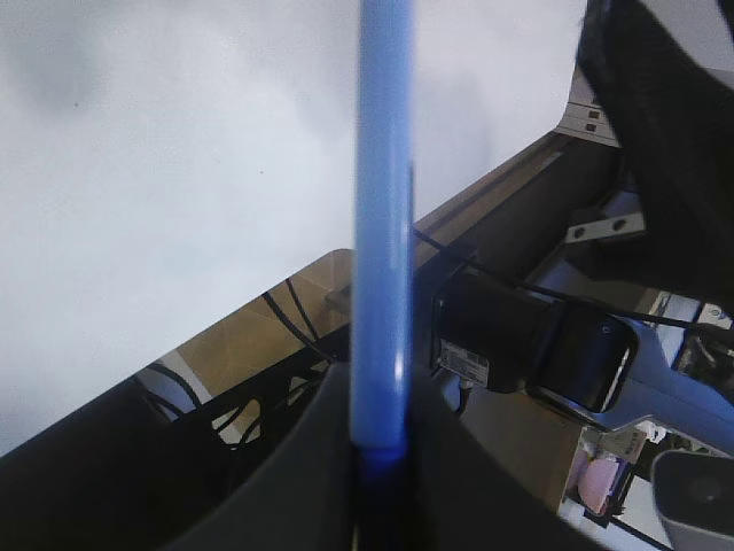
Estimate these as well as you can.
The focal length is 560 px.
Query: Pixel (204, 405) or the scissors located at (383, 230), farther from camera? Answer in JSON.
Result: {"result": "pixel (204, 405)"}
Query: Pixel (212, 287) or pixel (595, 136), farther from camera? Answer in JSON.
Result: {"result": "pixel (595, 136)"}
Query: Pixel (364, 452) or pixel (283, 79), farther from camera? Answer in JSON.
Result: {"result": "pixel (283, 79)"}
